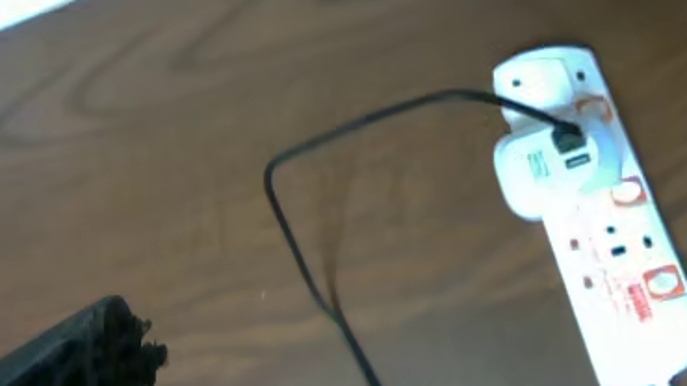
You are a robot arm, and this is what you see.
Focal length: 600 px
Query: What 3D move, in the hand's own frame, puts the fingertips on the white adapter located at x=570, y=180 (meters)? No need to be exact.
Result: right 0.08 m, down 0.10 m, forward 0.21 m
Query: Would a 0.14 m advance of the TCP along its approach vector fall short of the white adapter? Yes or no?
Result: yes
